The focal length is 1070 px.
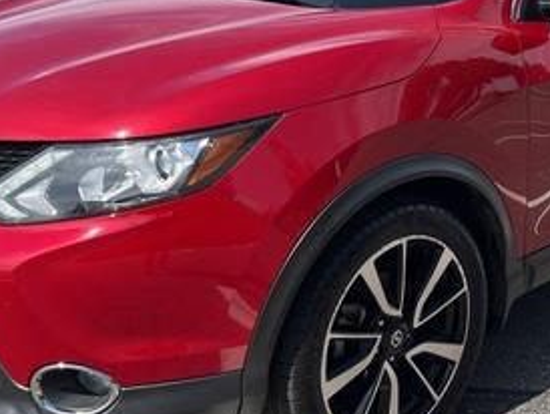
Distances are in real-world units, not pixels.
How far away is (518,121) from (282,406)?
43.0 inches

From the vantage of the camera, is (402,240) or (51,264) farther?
(402,240)

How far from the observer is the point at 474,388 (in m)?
3.58

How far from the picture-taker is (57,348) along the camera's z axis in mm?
2512

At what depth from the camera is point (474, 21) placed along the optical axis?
303 cm

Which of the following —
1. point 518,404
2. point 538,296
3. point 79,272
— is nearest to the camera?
point 79,272

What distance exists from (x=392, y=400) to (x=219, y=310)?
0.73 meters

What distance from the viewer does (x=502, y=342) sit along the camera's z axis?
3.93 m

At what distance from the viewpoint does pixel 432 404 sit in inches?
125

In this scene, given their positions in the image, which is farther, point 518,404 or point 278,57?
point 518,404

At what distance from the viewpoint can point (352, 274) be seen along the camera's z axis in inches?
110

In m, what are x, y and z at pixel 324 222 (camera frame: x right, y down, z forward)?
(0.12, 0.04, 2.65)

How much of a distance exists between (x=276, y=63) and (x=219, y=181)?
358 millimetres

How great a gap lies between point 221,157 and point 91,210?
1.03 ft

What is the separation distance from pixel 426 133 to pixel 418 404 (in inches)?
32.7

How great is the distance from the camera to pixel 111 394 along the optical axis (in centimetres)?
258

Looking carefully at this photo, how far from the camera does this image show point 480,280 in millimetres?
3162

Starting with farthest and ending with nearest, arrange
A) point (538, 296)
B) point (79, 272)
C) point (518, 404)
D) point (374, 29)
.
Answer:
point (538, 296), point (518, 404), point (374, 29), point (79, 272)

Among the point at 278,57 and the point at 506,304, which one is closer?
the point at 278,57

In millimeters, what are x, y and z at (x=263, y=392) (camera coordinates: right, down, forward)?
(-25, 466, 2730)

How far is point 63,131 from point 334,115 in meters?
0.65

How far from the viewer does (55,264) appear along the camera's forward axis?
2436 millimetres

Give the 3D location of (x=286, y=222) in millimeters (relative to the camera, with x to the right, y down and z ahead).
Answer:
(28, 36, 2580)
